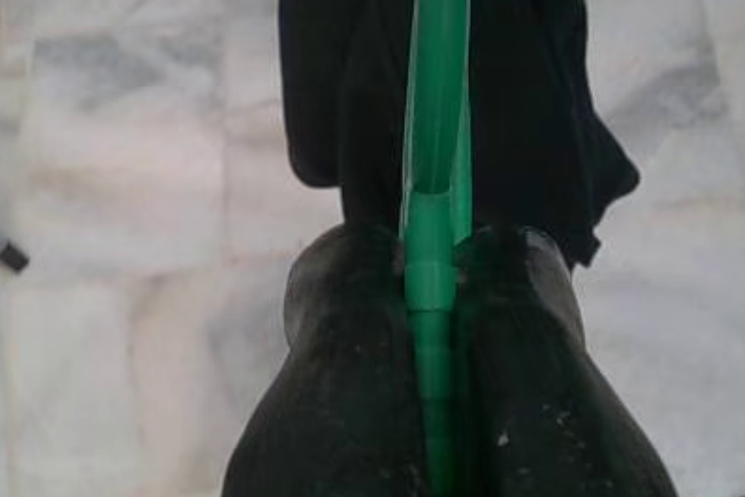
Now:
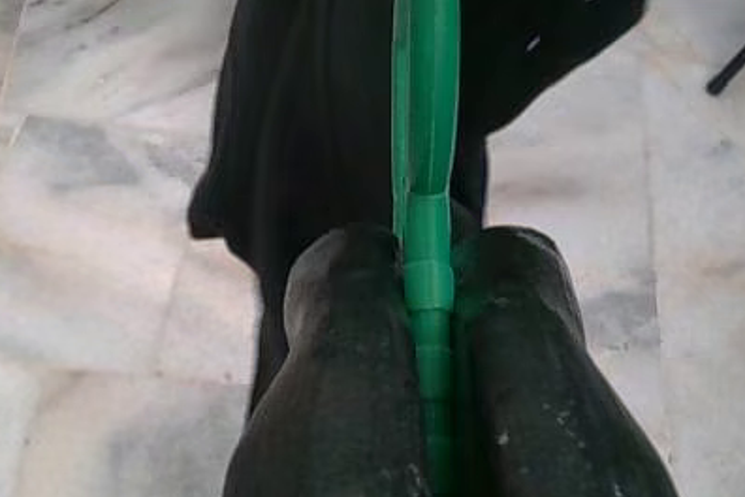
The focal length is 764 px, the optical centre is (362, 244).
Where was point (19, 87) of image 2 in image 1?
[18, 14]
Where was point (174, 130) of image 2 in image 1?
[182, 18]
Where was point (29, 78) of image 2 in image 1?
[24, 2]
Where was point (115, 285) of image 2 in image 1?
[169, 186]
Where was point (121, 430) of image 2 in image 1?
[214, 320]
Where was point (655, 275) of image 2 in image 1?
[712, 41]
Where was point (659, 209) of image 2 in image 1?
out of view
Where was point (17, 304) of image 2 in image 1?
[83, 227]
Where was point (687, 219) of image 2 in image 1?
out of view
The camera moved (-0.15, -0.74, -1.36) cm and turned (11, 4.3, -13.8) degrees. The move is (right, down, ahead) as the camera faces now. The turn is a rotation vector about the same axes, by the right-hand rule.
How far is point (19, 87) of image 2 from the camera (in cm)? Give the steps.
Match in image 1: (18, 14)
Lens distortion: small
With the camera's turn undone = (18, 14) rotated by (-11, -4.3, 13.8) degrees = (13, 81)
Parallax in x = 13 − 19 = -6 px, too small to triangulate
Estimated depth ≈ 101.8 cm
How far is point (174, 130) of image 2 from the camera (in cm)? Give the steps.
Match in image 1: (182, 18)
Lens distortion: small
With the camera's turn undone = (182, 18) rotated by (-11, -4.3, 13.8) degrees = (171, 125)
Parallax in y = 125 − 130 = -5 px, too small to triangulate
Estimated depth ≈ 99.7 cm
